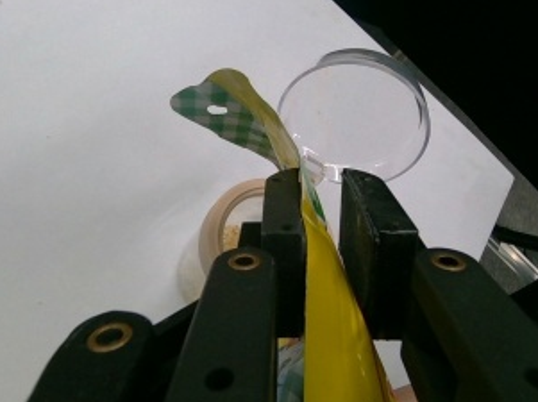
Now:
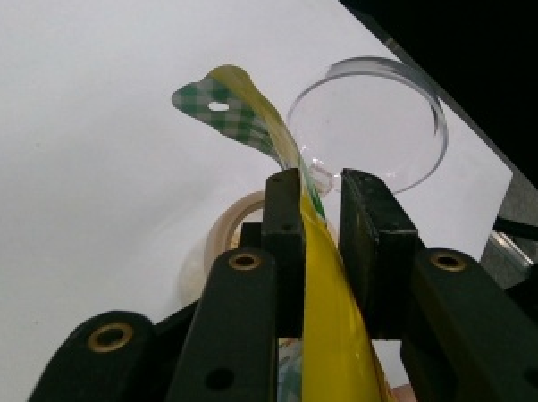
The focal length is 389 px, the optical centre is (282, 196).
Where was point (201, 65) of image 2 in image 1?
[201, 66]
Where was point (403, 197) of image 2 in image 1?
[398, 194]
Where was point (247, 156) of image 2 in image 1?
[246, 154]
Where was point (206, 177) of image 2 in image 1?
[205, 173]
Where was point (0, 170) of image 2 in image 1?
[8, 162]
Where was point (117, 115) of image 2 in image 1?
[120, 112]
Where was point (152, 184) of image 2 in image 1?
[153, 179]
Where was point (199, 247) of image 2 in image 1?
[197, 240]
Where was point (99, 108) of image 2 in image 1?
[103, 105]
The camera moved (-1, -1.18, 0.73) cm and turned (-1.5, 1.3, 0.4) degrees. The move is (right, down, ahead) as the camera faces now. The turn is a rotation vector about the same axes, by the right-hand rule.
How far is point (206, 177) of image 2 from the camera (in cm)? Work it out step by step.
Match in image 1: (205, 173)
Lens distortion: small
Without the rotation = (205, 173) rotated by (1.5, -1.3, -0.4) degrees = (195, 163)
Shift in y = 163 - 177 = -14 px
Pixels from centre = 163 - 196 = -33 px
Depth = (focal length * move down - pixels from centre * move ahead) / shift = (389 * (-1.18) - (-33) * 0.73) / (-14) = (-459.02 - (-24.09)) / (-14) = -434.93 / (-14) = 31.1 cm
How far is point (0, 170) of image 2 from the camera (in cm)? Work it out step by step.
Match in image 1: (8, 162)
Lens distortion: small
Without the rotation = (8, 162) rotated by (1.5, -1.3, -0.4) degrees = (-6, 153)
Shift in y = 153 - 170 = -17 px
Pixels from centre = 153 - 196 = -43 px
Depth = (focal length * move down - pixels from centre * move ahead) / shift = (389 * (-1.18) - (-43) * 0.73) / (-17) = (-459.02 - (-31.39)) / (-17) = -427.63 / (-17) = 25.2 cm
